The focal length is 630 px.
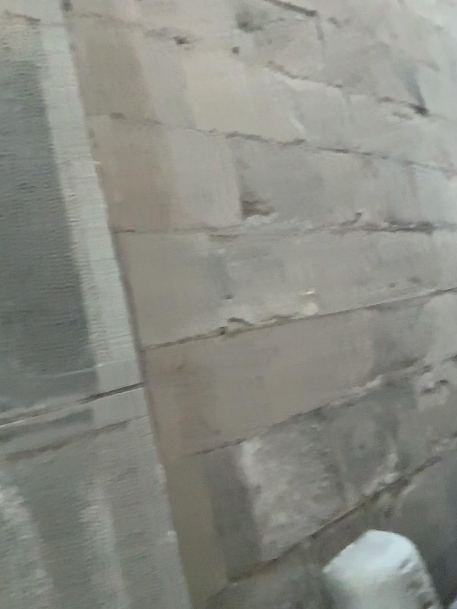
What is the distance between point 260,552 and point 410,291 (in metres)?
1.29

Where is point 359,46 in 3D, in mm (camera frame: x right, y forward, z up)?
(547, 2664, 1081)

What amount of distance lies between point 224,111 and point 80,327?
3.12 ft

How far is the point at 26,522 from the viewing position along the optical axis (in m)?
1.17

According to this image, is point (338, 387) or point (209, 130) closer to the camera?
point (209, 130)

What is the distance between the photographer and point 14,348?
121cm

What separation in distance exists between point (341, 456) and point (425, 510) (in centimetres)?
53

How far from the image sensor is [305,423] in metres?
1.93

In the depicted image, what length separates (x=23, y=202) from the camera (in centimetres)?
127

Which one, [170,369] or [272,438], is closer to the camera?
[170,369]

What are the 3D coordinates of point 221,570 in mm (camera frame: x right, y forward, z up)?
(-18, 1591, -669)

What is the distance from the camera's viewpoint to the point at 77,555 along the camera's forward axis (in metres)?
1.22

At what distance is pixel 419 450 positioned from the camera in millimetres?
2363

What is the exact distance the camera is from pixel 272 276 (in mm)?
1950

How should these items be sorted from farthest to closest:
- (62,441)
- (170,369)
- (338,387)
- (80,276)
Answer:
(338,387)
(170,369)
(80,276)
(62,441)

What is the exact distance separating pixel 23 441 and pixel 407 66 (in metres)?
2.57

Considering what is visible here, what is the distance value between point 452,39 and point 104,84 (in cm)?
275

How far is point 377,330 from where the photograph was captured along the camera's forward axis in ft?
7.61

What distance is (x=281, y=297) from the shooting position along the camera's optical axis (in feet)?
6.43

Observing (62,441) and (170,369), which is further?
(170,369)

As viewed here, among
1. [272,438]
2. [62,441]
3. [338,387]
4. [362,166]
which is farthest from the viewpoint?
[362,166]

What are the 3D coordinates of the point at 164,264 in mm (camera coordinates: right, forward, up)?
(-166, 1648, 103)

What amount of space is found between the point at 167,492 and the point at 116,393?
9.9 inches
